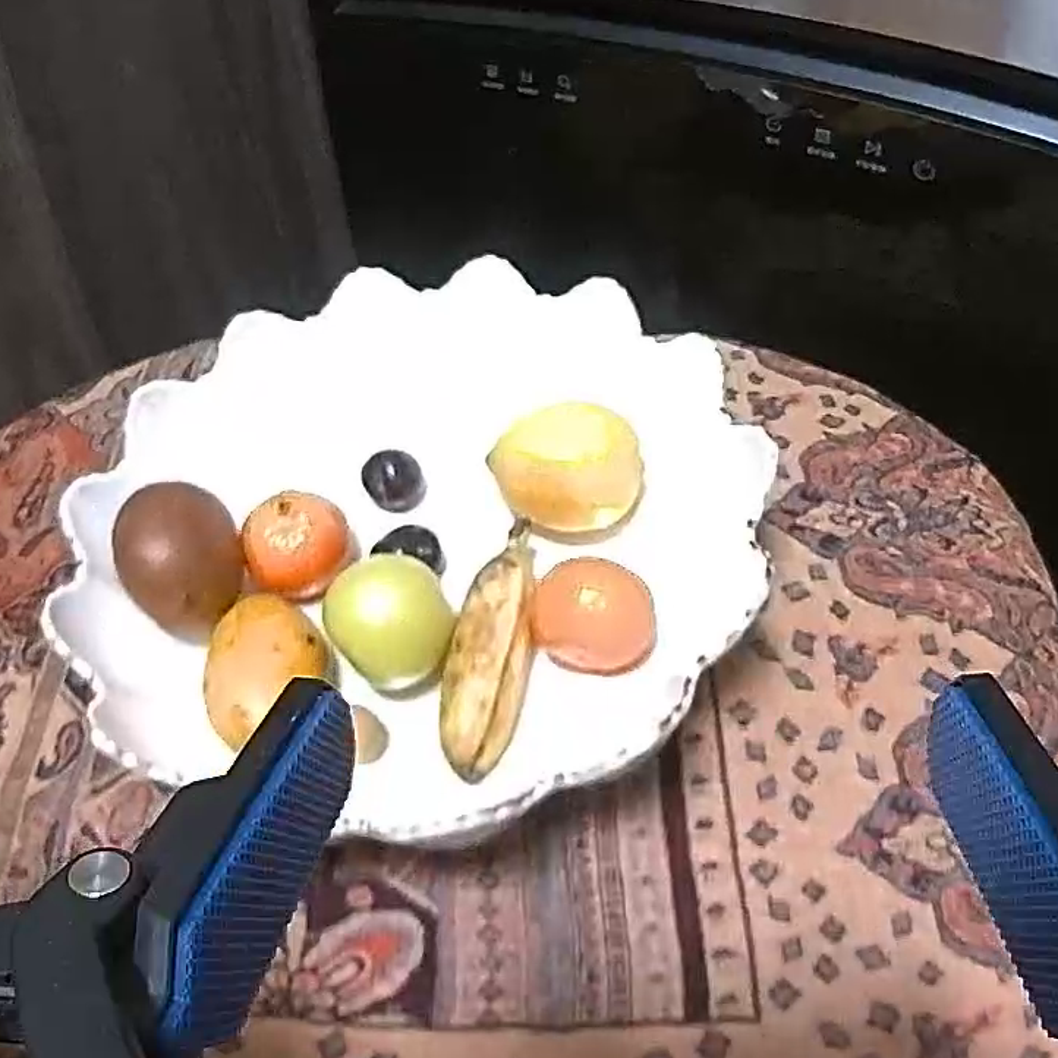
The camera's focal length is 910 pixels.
Left/right direction to push the patterned cloth seen at (702,1049) to the white scalloped bowl seen at (296,402): left.
To place the yellow fruit seen at (564,468) at the white scalloped bowl seen at (296,402), the robot would have to move it horizontally to the left in the image.
the patterned cloth seen at (702,1049) is the destination; in depth from the camera, the yellow fruit seen at (564,468) goes closer
the patterned cloth seen at (702,1049) is the destination; in depth from the camera, the white scalloped bowl seen at (296,402) goes closer
Vertical direction of the patterned cloth seen at (702,1049) from the yellow fruit seen at (564,468) in the frame: down
